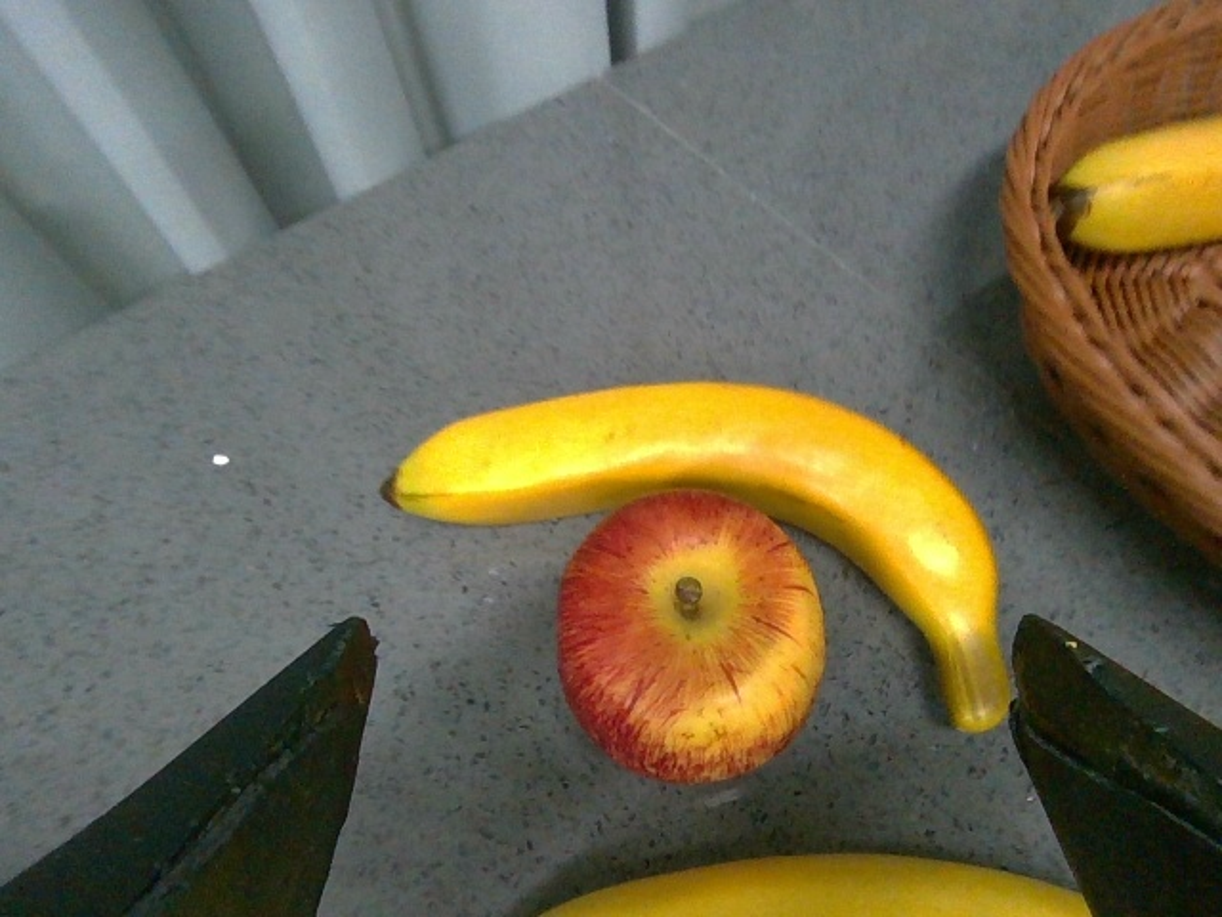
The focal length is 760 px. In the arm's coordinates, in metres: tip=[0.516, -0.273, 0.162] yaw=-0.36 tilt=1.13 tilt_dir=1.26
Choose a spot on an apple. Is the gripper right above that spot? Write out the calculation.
Apple: pixel (690, 639)
Going straight down, the gripper lands at: (677, 777)
Gap right in the image ≈ 0.004 m
Gap up in the image ≈ 0.027 m
Image right, in the arm's axes = (cos(yaw), sin(yaw)) = (cos(-0.36), sin(-0.36)) = (0.936, -0.352)
Image up, in the arm's axes = (-sin(yaw), cos(yaw)) = (0.352, 0.936)
Move = gap right · image right + gap up · image up = 0.004 · (0.936, -0.352) + 0.027 · (0.352, 0.936) = (0.013, 0.024) m
Goal = tip + move = (0.516, -0.273) + (0.013, 0.024) = (0.529, -0.249) m
Distance to move = √(0.013² + 0.024²) = 0.027 m
Lined up (within 0.02 m)? 0.027 ≥ 0.02, so no
